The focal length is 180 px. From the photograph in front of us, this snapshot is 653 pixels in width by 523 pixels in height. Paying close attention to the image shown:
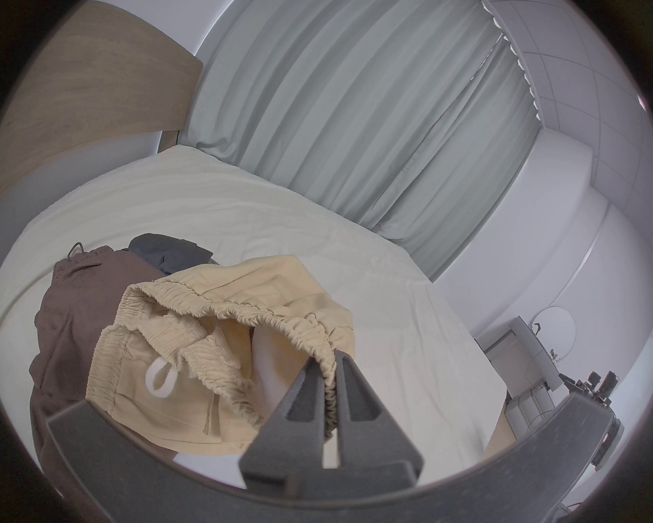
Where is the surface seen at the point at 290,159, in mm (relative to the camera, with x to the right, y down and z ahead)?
(-216, -627, 968)

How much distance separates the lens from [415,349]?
1.548 ft

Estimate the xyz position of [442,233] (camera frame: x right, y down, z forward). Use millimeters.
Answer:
(1203, -295, 1604)

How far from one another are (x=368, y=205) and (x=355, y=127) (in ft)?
1.885

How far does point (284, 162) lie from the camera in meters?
0.973

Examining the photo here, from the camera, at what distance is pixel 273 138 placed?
2.911 feet

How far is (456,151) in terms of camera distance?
1.078m

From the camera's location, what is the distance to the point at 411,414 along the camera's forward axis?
28.6cm

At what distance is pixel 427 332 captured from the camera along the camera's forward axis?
23.24 inches

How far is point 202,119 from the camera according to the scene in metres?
0.640

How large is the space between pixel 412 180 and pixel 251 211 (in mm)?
1182

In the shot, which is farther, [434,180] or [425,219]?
[425,219]

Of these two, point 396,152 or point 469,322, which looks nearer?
point 396,152

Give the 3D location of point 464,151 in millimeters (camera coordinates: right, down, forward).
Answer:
(1156, -926, 1076)

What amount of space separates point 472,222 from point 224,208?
87.44 inches

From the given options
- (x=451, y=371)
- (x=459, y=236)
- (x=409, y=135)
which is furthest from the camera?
(x=459, y=236)

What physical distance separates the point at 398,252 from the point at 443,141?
947 mm

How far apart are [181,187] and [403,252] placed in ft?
5.120

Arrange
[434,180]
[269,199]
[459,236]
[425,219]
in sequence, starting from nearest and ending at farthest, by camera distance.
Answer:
[269,199] → [434,180] → [425,219] → [459,236]

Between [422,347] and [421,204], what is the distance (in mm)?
1240

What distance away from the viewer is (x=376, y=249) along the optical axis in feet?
3.509

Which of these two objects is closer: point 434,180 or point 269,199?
point 269,199

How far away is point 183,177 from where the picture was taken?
1.578 feet
